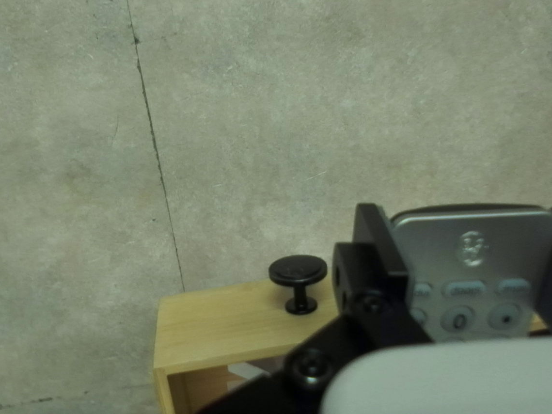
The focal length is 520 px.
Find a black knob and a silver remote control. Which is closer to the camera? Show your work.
Black knob: at (298, 283), depth ≈ 26.0 cm
Silver remote control: at (472, 250), depth ≈ 15.6 cm
Compare the depths: 15.6 < 26.0
Answer: silver remote control
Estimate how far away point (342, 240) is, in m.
0.41
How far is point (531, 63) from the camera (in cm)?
37.0
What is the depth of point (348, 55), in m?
0.35
